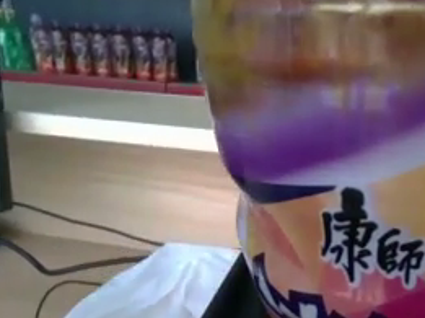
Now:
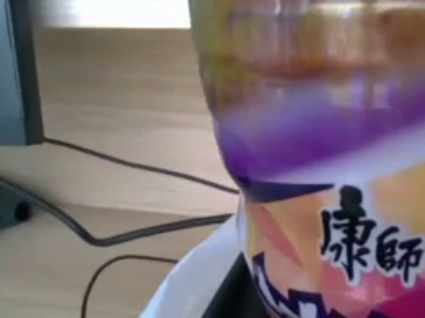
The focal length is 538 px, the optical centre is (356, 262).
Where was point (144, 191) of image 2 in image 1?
[87, 228]
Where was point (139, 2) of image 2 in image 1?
[79, 120]
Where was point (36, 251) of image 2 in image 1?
[3, 274]
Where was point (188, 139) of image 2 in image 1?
[121, 193]
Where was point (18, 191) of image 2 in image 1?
out of view
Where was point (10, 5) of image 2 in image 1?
out of view
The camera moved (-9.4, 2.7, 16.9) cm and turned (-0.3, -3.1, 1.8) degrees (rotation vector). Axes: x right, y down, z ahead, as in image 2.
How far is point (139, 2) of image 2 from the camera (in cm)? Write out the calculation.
In image 1: (79, 120)
Lens distortion: small
Corrected for the turn = (79, 120) rotated by (0.3, 3.1, -1.8) degrees = (110, 129)
Disparity in y = 129 − 2 = 127 px
Pixels from centre = 129 − 262 = -133 px
Depth = (focal length × move down − pixels from centre × move ahead) / disparity = (538 × 2.7 − (-133) × 16.9) / 127 = (1452.6 − (-2247.7)) / 127 = 3700.3 / 127 = 29.1 cm
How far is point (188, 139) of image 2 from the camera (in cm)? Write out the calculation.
In image 1: (121, 193)
Lens distortion: small
Corrected for the turn = (121, 193) rotated by (0.3, 3.1, -1.8) degrees = (153, 198)
Disparity in y = 198 − 139 = 59 px
Pixels from centre = 198 − 262 = -64 px
Depth = (focal length × move down − pixels from centre × move ahead) / disparity = (538 × 2.7 − (-64) × 16.9) / 59 = (1452.6 − (-1081.6)) / 59 = 2534.2 / 59 = 43.0 cm
